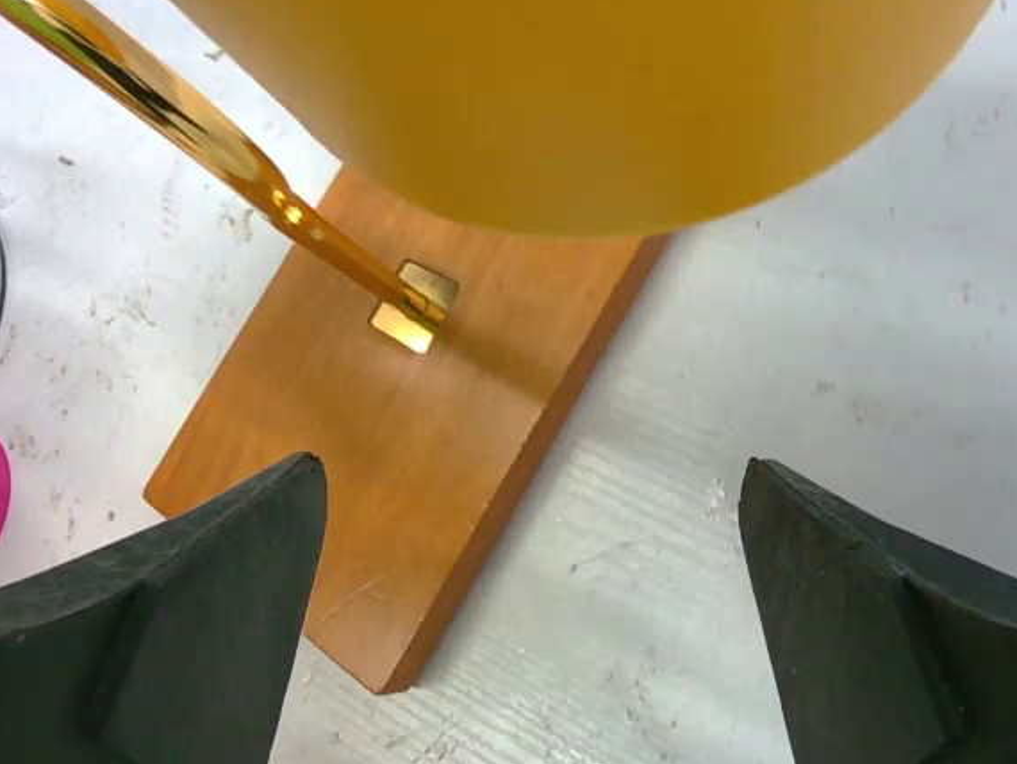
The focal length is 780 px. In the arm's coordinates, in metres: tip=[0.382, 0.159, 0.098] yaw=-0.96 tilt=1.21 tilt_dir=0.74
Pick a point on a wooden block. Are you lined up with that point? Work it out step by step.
Wooden block: pixel (429, 427)
Where the gripper would land if it went straight down: (640, 528)
Gap right in the picture ≈ -0.061 m
Gap up in the picture ≈ 0.032 m
Picture right, in the arm's axes = (cos(yaw), sin(yaw)) = (cos(-0.96), sin(-0.96)) = (0.574, -0.819)
Picture up, in the arm's axes = (-sin(yaw), cos(yaw)) = (0.819, 0.574)
Move = gap right × picture right + gap up × picture up = -0.061 × (0.574, -0.819) + 0.032 × (0.819, 0.574) = (-0.009, 0.068) m
Goal = tip + move = (0.382, 0.159) + (-0.009, 0.068) = (0.373, 0.227) m
Distance to move = √((-0.009)² + 0.068²) = 0.069 m
Lined up (within 0.02 m)? 0.069 ≥ 0.02, so no
